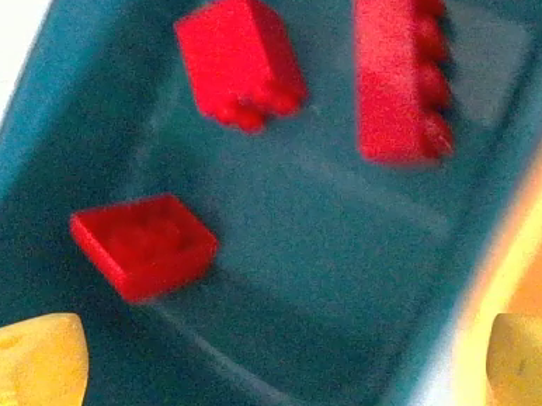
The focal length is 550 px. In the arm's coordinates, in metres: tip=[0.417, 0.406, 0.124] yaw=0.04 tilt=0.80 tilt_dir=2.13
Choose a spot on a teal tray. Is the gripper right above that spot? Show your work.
Teal tray: at (31, 184)
Spot straight below the gripper: (423, 301)
Error right in the image: about -0.137 m
Error up in the image: about 0.042 m
Image right, in the arm's axes = (cos(yaw), sin(yaw)) = (cos(0.04), sin(0.04)) = (0.999, 0.040)
Image up, in the arm's axes = (-sin(yaw), cos(yaw)) = (-0.040, 0.999)
Move = error right * image right + error up * image up = -0.137 * (0.999, 0.040) + 0.042 * (-0.040, 0.999) = (-0.139, 0.036) m
Goal = tip + move = (0.417, 0.406) + (-0.139, 0.036) = (0.278, 0.442) m
Length of the move = sqrt((-0.139)^2 + 0.036^2) = 0.144 m
Lined up (within 0.02 m)? 0.144 >= 0.02, so no
